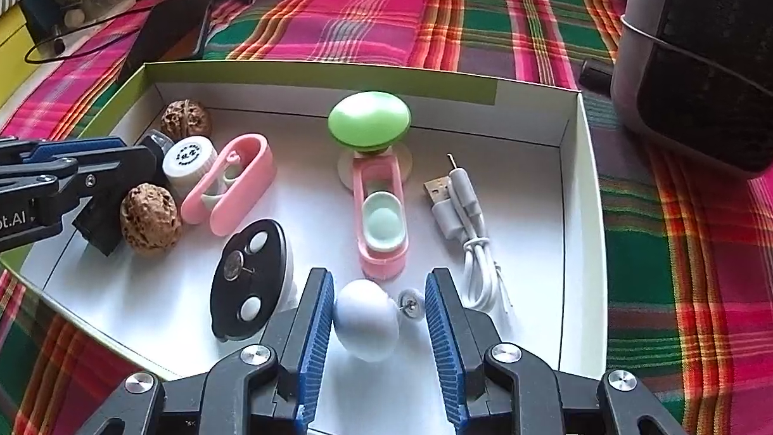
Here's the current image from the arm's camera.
- In pixel coordinates, is x of the white egg near [366, 318] minus x of the pink clip positive or negative?
- Positive
- Starting from the middle of the photo, should the arm slide left or right to touch the pink clip?
- Left
